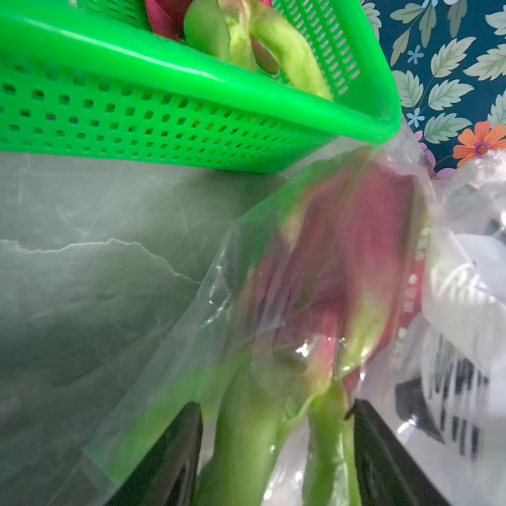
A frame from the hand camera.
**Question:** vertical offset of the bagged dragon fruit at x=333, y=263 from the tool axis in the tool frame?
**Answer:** 1.3 inches up

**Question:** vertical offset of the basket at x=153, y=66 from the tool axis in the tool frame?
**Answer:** 3.8 inches up

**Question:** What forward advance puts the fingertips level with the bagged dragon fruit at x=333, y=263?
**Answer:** Approximately 1.5 inches

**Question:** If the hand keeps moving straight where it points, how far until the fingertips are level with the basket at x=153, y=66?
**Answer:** Approximately 1.7 inches

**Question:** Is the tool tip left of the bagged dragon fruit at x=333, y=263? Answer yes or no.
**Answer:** Yes

